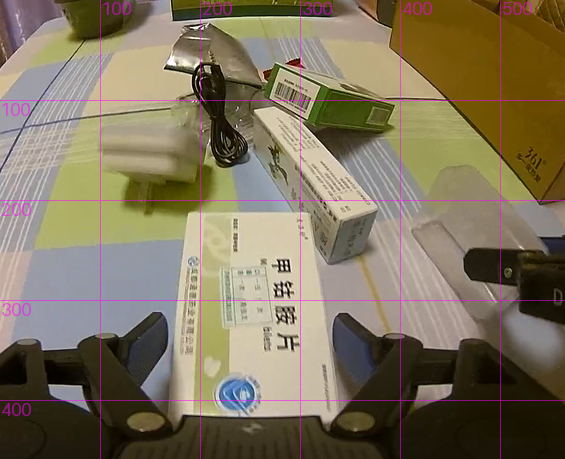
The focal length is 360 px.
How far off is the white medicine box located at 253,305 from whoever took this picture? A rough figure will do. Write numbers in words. fifteen centimetres
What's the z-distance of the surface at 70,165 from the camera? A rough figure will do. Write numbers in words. twenty-seven centimetres
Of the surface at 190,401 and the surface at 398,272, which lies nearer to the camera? the surface at 190,401
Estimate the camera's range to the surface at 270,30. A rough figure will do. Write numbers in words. forty-nine centimetres
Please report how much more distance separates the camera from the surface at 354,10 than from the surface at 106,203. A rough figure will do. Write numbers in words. thirty-seven centimetres
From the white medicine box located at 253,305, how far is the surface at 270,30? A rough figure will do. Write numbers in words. forty-eight centimetres
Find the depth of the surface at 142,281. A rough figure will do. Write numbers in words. twenty centimetres
